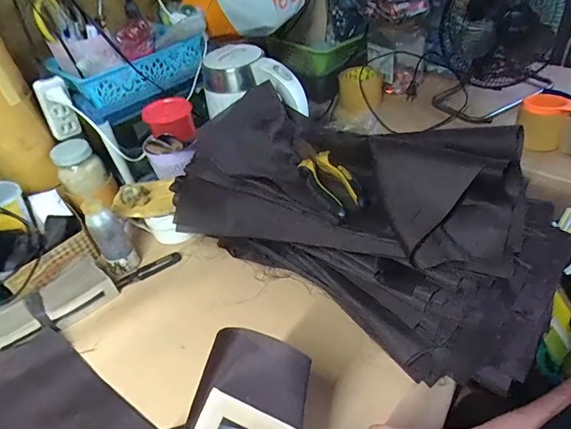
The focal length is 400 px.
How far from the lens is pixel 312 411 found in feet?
1.435

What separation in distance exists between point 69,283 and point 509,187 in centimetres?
58.1

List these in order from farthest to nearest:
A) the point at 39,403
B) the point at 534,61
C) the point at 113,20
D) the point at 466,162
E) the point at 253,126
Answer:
the point at 534,61 > the point at 113,20 > the point at 253,126 > the point at 39,403 > the point at 466,162

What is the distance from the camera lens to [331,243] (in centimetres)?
49.6

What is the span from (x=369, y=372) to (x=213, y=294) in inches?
9.70

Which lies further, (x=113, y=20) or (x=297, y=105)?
(x=113, y=20)

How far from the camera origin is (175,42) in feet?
2.416

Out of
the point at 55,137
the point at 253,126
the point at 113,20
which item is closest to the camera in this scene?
the point at 253,126

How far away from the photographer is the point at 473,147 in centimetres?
42.5

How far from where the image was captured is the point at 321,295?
540 mm

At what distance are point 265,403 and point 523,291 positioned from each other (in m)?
0.344

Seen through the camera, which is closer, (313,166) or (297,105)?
(313,166)

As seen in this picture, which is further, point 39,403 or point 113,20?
point 113,20

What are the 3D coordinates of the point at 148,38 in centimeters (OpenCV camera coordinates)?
(-22.1, -28.7, 67.9)

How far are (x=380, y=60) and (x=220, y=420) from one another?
952 mm

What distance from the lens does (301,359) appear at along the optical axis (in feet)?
1.037

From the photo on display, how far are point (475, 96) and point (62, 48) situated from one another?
2.716 ft

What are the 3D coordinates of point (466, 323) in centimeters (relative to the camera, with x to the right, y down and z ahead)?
(20.2, 12.2, 43.4)

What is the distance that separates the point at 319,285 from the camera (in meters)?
0.532

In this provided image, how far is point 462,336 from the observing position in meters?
0.433

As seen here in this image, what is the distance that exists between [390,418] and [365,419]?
0.088 ft

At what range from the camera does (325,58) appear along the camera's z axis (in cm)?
97.4

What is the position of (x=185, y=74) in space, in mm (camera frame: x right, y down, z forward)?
(-185, -260, 769)
